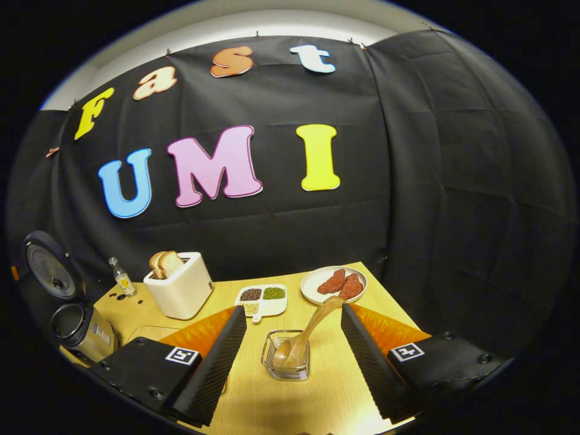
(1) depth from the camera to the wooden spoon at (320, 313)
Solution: 25.0 centimeters
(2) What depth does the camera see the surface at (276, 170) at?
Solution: 72.4 centimeters
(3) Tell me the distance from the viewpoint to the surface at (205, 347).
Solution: 7.6 centimeters
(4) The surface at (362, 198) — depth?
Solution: 82.9 centimeters
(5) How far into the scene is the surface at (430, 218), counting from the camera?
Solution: 68.1 centimeters
